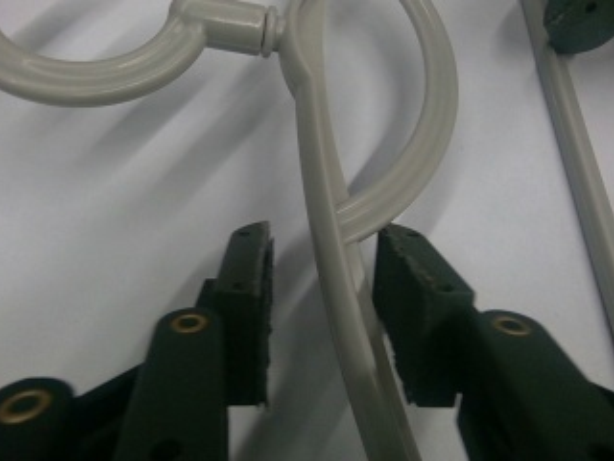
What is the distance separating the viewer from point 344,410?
4.20 inches

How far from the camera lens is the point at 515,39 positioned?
165 mm

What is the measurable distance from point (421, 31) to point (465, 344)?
102mm

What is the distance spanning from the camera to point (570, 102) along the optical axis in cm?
15.0

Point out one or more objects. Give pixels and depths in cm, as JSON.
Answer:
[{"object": "curved hook", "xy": [428, 145], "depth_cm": 10.3}]

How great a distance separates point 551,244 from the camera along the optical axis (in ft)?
0.429

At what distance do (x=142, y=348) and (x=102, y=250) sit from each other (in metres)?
0.031

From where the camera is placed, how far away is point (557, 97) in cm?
15.2

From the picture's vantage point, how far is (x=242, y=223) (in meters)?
0.125

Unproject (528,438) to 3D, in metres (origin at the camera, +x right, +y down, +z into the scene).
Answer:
(0.027, 0.025, 0.052)

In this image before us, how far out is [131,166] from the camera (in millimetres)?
130

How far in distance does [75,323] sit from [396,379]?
8.4 cm

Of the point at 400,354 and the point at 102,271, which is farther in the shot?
the point at 102,271

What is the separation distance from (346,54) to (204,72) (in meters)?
0.052

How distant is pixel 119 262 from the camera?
4.61 inches

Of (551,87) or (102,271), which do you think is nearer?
(102,271)

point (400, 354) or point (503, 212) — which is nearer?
point (400, 354)

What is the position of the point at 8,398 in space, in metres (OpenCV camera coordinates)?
(-0.039, 0.022, 0.052)
